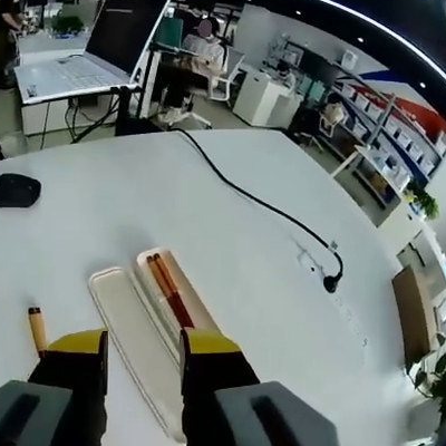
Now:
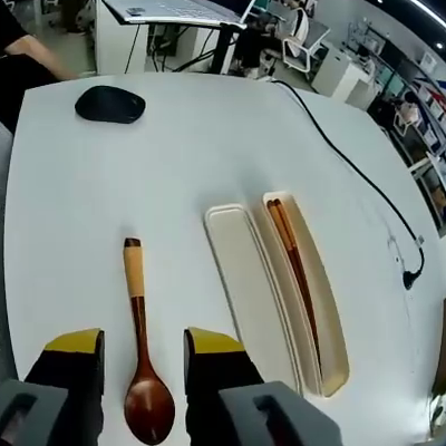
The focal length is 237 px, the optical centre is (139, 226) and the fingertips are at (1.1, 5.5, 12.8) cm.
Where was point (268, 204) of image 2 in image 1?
[147, 260]
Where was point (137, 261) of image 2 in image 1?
[39, 324]
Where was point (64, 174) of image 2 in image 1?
out of view
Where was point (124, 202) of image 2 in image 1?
[25, 278]
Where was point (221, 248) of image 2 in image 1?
[105, 305]
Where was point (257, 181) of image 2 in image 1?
[137, 240]
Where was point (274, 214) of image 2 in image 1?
[154, 268]
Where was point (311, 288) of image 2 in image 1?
[198, 326]
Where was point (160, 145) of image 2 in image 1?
[53, 223]
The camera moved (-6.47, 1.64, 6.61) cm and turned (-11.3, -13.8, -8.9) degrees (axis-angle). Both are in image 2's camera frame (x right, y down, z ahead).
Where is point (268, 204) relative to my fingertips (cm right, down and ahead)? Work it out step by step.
In image 1: (147, 260)
Lens distortion: too large to triangulate
Depth by eye ≈ 23.8 cm
Right of the camera ≈ 14.4 cm
Down from the camera ≈ -2.4 cm
From the fingertips = (right, down, depth) - fingertips = (14.4, -2.4, 23.8) - (1.1, 5.5, 12.8) = (13.3, -7.9, 11.0) cm
Between the fingers? no
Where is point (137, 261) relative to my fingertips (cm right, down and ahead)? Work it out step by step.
In image 1: (39, 324)
Lens distortion: too large to triangulate
Depth by eye ≈ 21.0 cm
Right of the camera = (x - centre x) × depth / focal length = (137 - 139) × 21.0 / 237 = -0.2 cm
Down from the camera = (y - centre y) × depth / focal length = (261 - 226) × 21.0 / 237 = 3.1 cm
From the fingertips = (right, down, depth) - fingertips = (-0.2, 3.1, 21.0) - (1.1, 5.5, 12.8) = (-1.3, -2.4, 8.2) cm
Between the fingers? no
